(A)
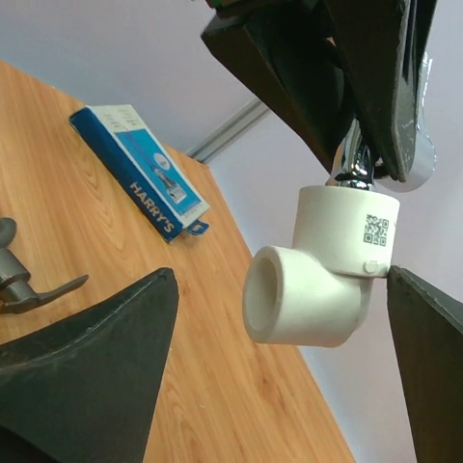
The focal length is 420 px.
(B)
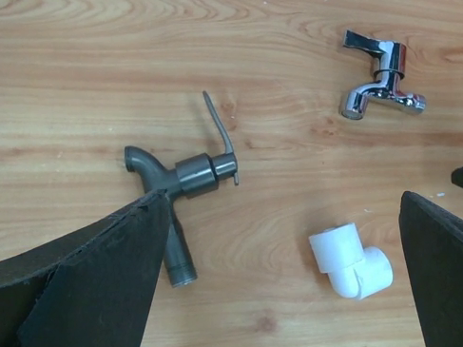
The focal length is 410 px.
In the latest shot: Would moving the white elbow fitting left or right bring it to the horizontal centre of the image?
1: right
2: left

2: left

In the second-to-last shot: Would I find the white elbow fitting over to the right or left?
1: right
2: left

1: right

